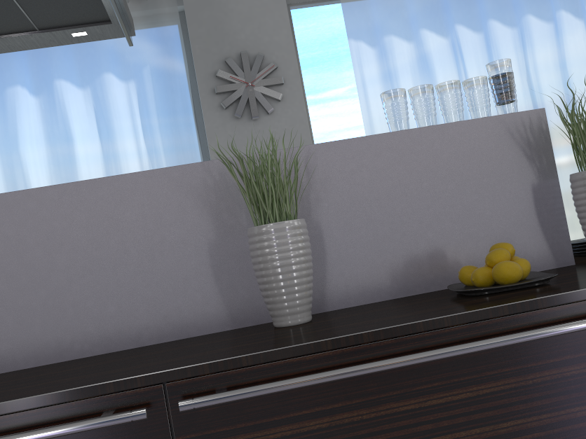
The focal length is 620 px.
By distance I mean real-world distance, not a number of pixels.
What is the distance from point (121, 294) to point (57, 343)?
198 millimetres

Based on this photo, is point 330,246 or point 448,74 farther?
point 448,74

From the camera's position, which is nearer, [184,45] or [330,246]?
[330,246]

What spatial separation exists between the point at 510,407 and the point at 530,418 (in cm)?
5

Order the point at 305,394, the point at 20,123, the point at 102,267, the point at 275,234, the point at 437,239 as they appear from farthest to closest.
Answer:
the point at 20,123, the point at 437,239, the point at 102,267, the point at 275,234, the point at 305,394

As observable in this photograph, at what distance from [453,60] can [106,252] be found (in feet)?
12.7

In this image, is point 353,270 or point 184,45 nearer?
point 353,270

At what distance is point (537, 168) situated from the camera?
174 centimetres

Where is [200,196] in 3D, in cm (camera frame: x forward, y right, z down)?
(163, -24, -6)

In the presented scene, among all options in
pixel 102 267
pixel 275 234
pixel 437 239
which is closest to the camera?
pixel 275 234

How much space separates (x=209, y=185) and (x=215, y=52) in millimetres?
3169

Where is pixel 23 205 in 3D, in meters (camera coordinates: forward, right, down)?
(1.57, -0.68, -0.04)

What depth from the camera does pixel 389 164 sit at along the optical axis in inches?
66.5

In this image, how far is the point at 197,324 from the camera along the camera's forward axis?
1.60m

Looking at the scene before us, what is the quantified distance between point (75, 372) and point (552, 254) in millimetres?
1268

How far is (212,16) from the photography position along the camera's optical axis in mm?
4582

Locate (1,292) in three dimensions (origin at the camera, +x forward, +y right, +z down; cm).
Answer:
(155, -73, 18)

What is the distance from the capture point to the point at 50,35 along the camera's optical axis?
8.04 feet

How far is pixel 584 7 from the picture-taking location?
5004mm

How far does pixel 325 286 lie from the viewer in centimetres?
165

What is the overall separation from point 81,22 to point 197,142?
2.18 meters

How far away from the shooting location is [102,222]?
159 cm

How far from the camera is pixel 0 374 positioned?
1.51 m
